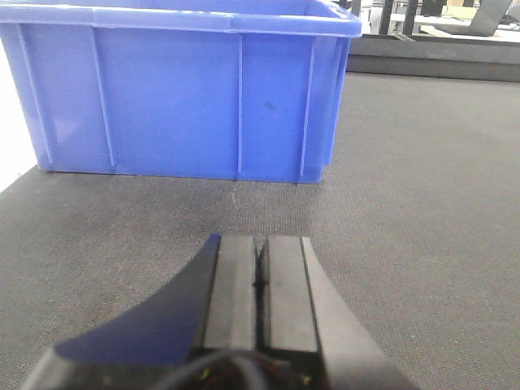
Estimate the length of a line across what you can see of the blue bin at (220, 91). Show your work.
Physical span ≈ 32.4 cm
Opposite edges: (17, 91), (341, 91)
Span in pixels = 341 - 17 = 324 px
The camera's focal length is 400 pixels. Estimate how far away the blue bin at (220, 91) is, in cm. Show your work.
Distance from the camera = focal length × physical span / span in pixels = 400 × 32.4 / 324 = 40.0 cm
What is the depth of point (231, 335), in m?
0.077
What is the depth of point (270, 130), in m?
0.407
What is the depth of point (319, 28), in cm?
34.9
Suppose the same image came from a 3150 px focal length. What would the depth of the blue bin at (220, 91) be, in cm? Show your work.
Distance from the camera = focal length × physical span / span in pixels = 3150 × 32.4 / 324 = 315.0 cm
